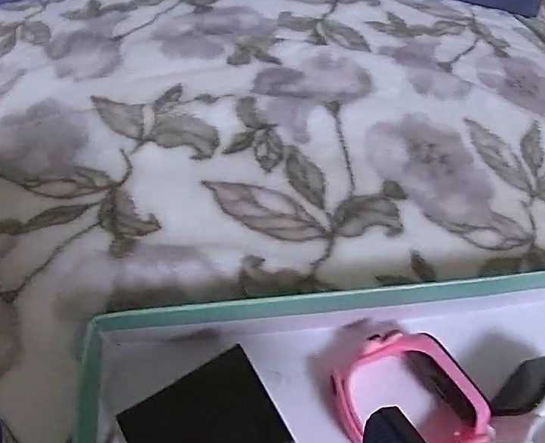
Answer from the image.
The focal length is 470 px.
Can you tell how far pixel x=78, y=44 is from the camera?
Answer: 0.28 metres from the camera.
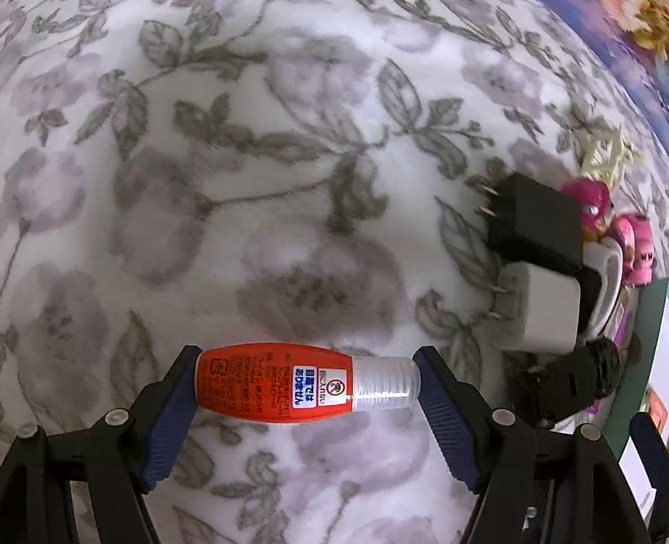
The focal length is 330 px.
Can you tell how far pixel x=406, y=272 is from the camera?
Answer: 0.15 metres from the camera.
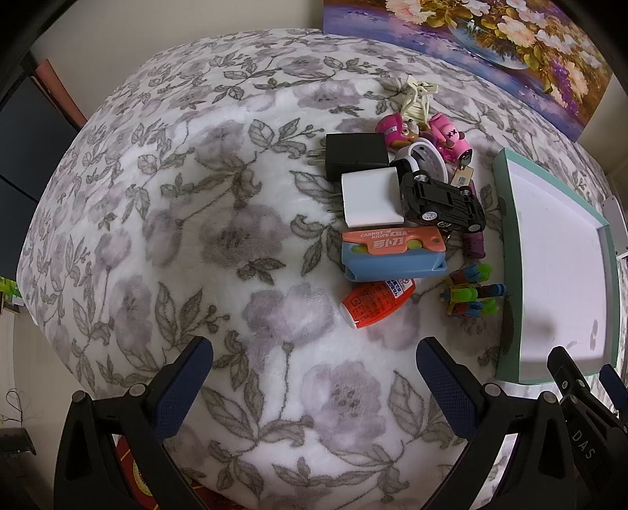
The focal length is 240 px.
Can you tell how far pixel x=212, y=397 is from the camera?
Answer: 0.16 metres from the camera.
